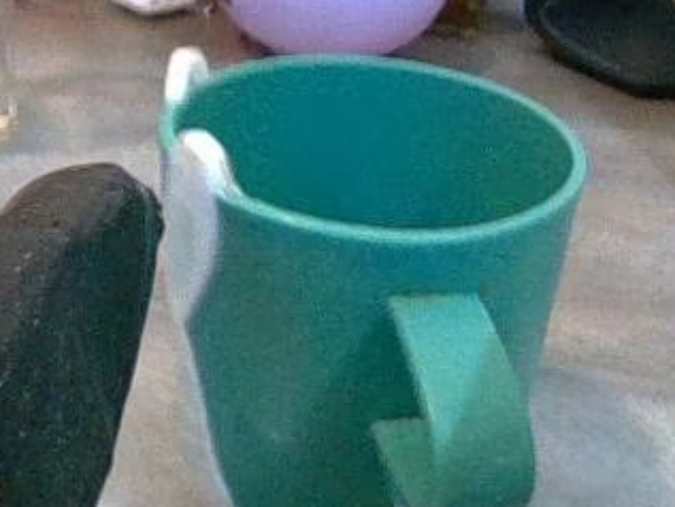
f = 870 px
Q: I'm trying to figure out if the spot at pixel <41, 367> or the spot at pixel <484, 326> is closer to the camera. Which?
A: spot at pixel <41, 367>
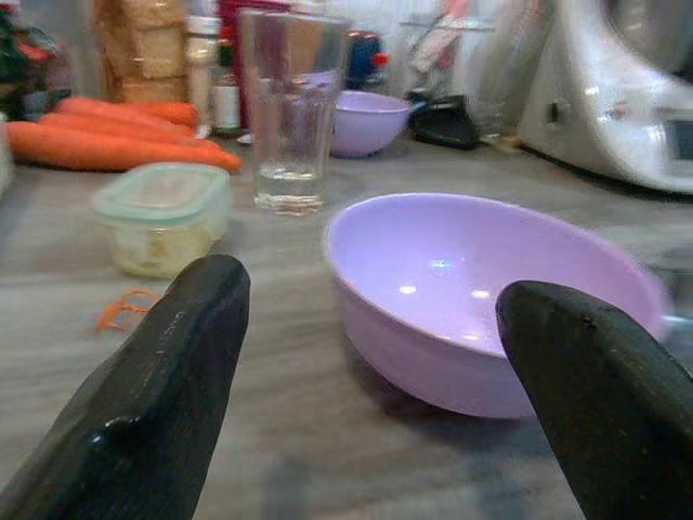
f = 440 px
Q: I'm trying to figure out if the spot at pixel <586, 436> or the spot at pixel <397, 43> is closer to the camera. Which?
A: spot at pixel <586, 436>
